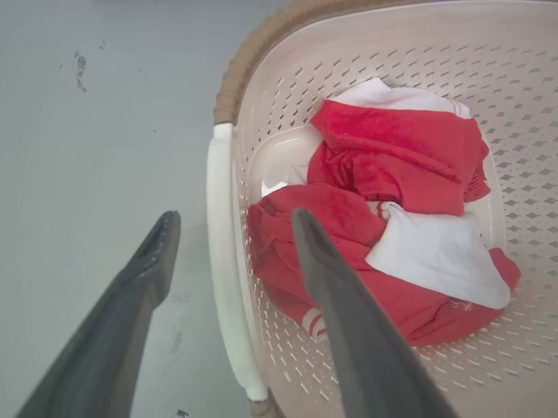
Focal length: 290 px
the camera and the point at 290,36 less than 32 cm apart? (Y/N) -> Y.
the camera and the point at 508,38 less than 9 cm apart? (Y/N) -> N.
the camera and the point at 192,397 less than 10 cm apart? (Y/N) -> N.
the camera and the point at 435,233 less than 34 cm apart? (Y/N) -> Y.
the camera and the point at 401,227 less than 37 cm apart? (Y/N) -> Y.
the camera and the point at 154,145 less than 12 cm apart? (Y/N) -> N.
